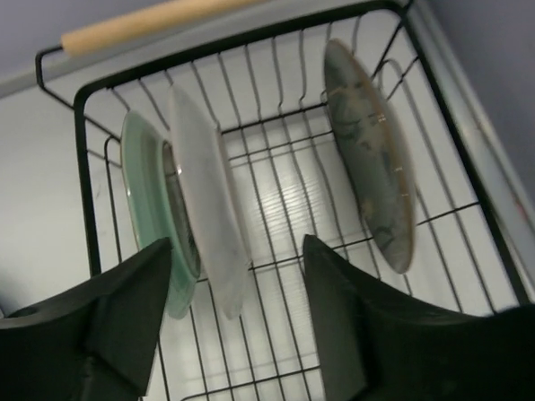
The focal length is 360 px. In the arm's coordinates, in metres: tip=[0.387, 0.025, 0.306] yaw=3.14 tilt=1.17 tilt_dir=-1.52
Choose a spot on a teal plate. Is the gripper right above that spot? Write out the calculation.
Teal plate: pixel (156, 206)
Going straight down, the gripper lands at: (275, 281)
Gap right in the picture: about -0.075 m
Gap up in the picture: about 0.044 m
Picture right, in the arm's axes = (cos(yaw), sin(yaw)) = (cos(3.14), sin(3.14)) = (-1.000, 0.002)
Picture up, in the arm's axes = (-sin(yaw), cos(yaw)) = (-0.002, -1.000)
Move = gap right * picture right + gap up * picture up = -0.075 * (-1.000, 0.002) + 0.044 * (-0.002, -1.000) = (0.075, -0.044) m
New position = tip + move = (0.387, 0.025) + (0.075, -0.044) = (0.462, -0.019) m
Distance to move = sqrt(0.075^2 + (-0.044)^2) = 0.087 m
Lined up (within 0.02 m)? 0.087 >= 0.02, so no
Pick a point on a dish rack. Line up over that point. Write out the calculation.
Dish rack: pixel (257, 81)
Going straight down, the gripper lands at: (275, 281)
Gap right in the picture: about -0.015 m
Gap up in the picture: about 0.252 m
Picture right, in the arm's axes = (cos(yaw), sin(yaw)) = (cos(3.14), sin(3.14)) = (-1.000, 0.002)
Picture up, in the arm's axes = (-sin(yaw), cos(yaw)) = (-0.002, -1.000)
Move = gap right * picture right + gap up * picture up = -0.015 * (-1.000, 0.002) + 0.252 * (-0.002, -1.000) = (0.014, -0.252) m
New position = tip + move = (0.387, 0.025) + (0.014, -0.252) = (0.401, -0.227) m
Distance to move = sqrt(0.014^2 + (-0.252)^2) = 0.252 m
Lined up already (within 0.02 m)? 0.252 >= 0.02, so no
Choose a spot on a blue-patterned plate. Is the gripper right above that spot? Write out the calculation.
Blue-patterned plate: pixel (350, 109)
Going straight down, the gripper lands at: (275, 281)
Gap right in the picture: about 0.078 m
Gap up in the picture: about 0.138 m
Picture right, in the arm's axes = (cos(yaw), sin(yaw)) = (cos(3.14), sin(3.14)) = (-1.000, 0.002)
Picture up, in the arm's axes = (-sin(yaw), cos(yaw)) = (-0.002, -1.000)
Move = gap right * picture right + gap up * picture up = 0.078 * (-1.000, 0.002) + 0.138 * (-0.002, -1.000) = (-0.078, -0.138) m
New position = tip + move = (0.387, 0.025) + (-0.078, -0.138) = (0.309, -0.113) m
Distance to move = sqrt((-0.078)^2 + (-0.138)^2) = 0.159 m
Lined up (within 0.02 m)? 0.159 >= 0.02, so no
